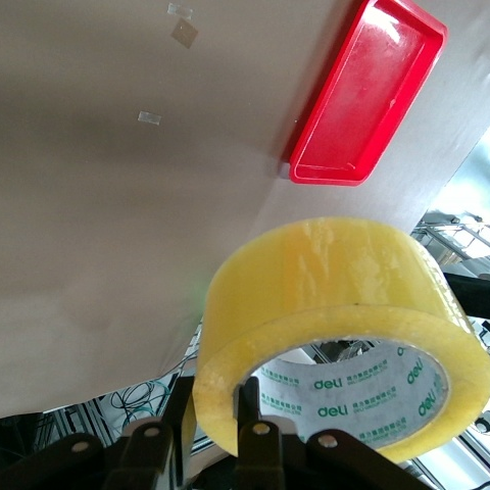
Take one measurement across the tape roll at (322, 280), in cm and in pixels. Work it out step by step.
Physical size ≈ 9.3 cm
Opposite edges: (202, 332), (479, 344)
Size in the image = √((479 - 202)² + (344 - 332)²) = 277 px
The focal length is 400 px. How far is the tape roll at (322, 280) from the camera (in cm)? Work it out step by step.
Distance = focal length · physical size / size in the image = 400 · 9.3 / 277 = 13.4 cm
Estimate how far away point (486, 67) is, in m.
0.956
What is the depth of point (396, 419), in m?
0.172
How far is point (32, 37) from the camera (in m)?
0.393
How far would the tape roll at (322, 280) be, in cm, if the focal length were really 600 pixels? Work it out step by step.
Distance = focal length · physical size / size in the image = 600 · 9.3 / 277 = 20.1 cm
